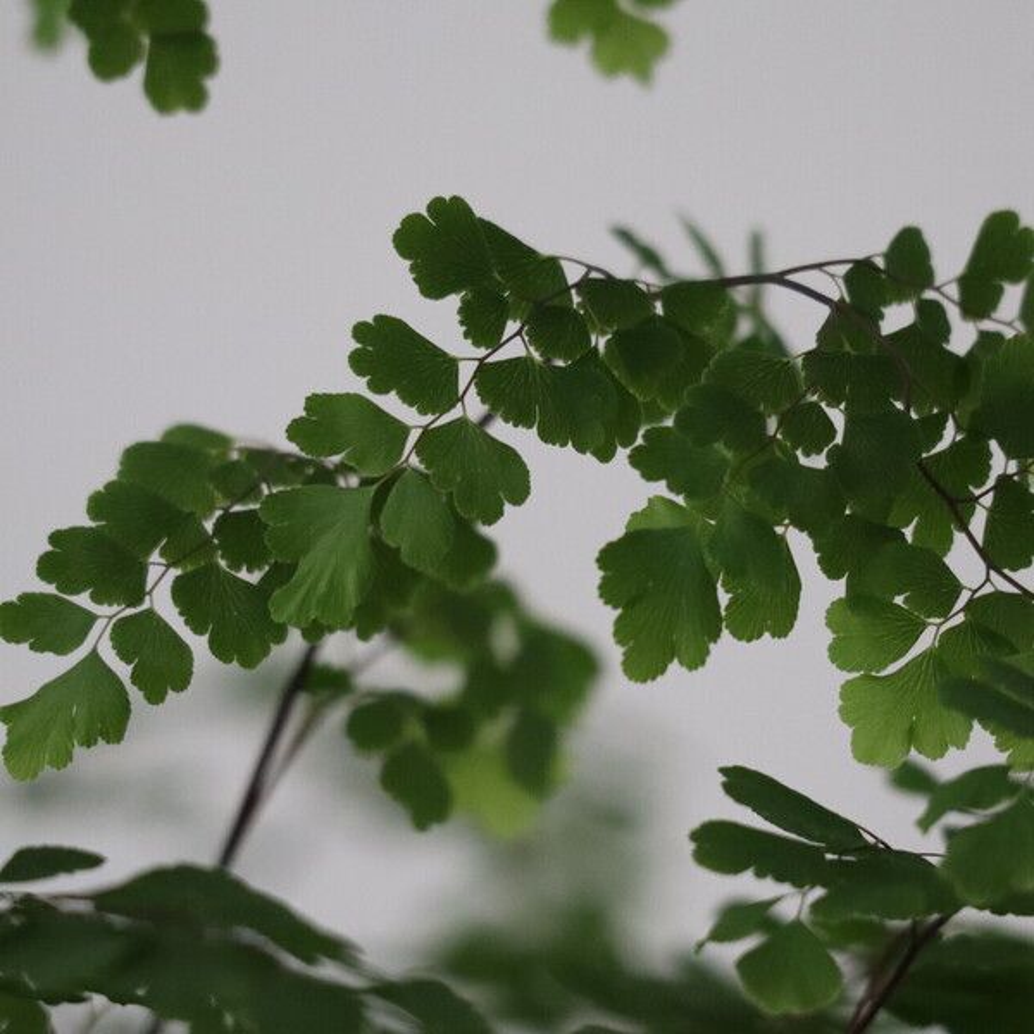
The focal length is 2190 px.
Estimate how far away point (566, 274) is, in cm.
20.6
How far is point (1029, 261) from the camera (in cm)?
21.9
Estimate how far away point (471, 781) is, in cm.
30.4
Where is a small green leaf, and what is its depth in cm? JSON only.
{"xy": [660, 598], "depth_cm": 20.0}
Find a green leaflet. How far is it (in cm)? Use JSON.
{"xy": [221, 910], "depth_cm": 19.5}
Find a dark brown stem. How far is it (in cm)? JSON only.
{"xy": [266, 760], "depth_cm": 25.4}
